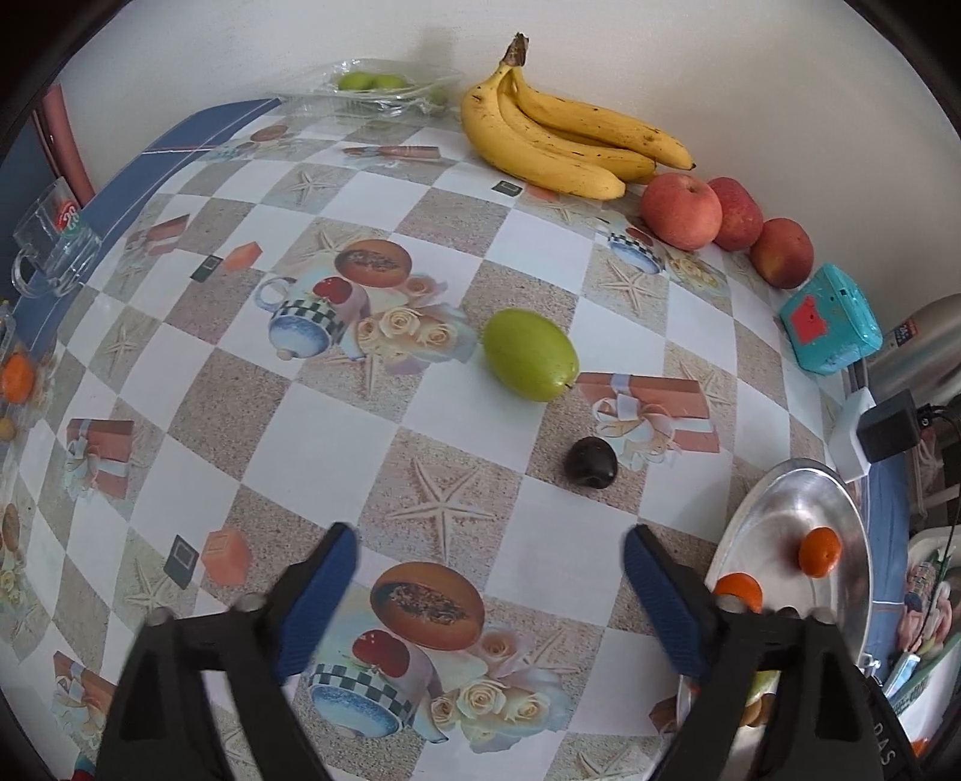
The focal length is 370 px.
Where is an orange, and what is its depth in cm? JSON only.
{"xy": [739, 584], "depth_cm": 14.4}
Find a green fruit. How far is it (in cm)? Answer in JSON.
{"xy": [532, 356], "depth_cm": 16.7}
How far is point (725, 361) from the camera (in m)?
0.228
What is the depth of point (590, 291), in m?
0.227
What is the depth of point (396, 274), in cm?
21.2
